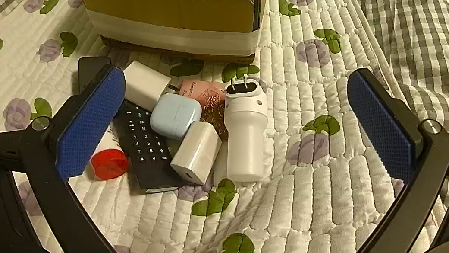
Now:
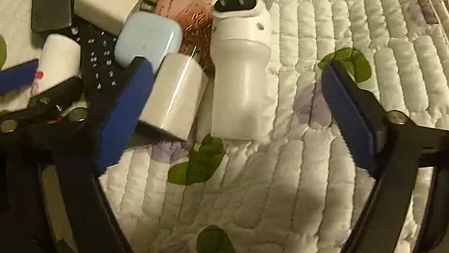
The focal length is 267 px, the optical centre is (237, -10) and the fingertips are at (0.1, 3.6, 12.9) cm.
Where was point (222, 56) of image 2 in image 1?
[233, 123]
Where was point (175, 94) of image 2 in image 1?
[198, 149]
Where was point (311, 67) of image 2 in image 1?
[297, 131]
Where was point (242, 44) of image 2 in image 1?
[247, 114]
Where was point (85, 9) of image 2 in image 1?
[125, 89]
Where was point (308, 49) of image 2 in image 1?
[294, 119]
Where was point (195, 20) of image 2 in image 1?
[211, 101]
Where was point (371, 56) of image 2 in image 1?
[340, 118]
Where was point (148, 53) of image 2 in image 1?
[179, 122]
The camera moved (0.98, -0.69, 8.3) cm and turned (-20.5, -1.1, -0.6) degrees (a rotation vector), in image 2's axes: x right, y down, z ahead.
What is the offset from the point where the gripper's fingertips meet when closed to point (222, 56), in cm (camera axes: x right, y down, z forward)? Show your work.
Same point in image 1: (233, 123)
Lens distortion: too large to triangulate
Estimated depth ≈ 17.0 cm
Right of the camera = (x − centre x) × depth / focal length = (222 − 237) × 17.0 / 267 = -1.0 cm
Down from the camera = (y − centre y) × depth / focal length = (56 − (-10)) × 17.0 / 267 = 4.2 cm
From the fingertips = (right, down, depth) − fingertips = (-1.0, 4.2, 17.0) − (0.1, 3.6, 12.9) = (-1.1, 0.6, 4.1) cm
If I closed now, would that point be between the fingertips? no
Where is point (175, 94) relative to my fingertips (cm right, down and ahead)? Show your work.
Same point in image 1: (198, 149)
Lens distortion: too large to triangulate
Estimated depth ≈ 15.2 cm
Right of the camera ≈ -3.8 cm
Down from the camera ≈ 6.4 cm
From the fingertips = (right, down, depth) − fingertips = (-3.8, 6.4, 15.2) − (0.1, 3.6, 12.9) = (-3.9, 2.8, 2.3) cm
If I closed now, would that point be between the fingertips? no
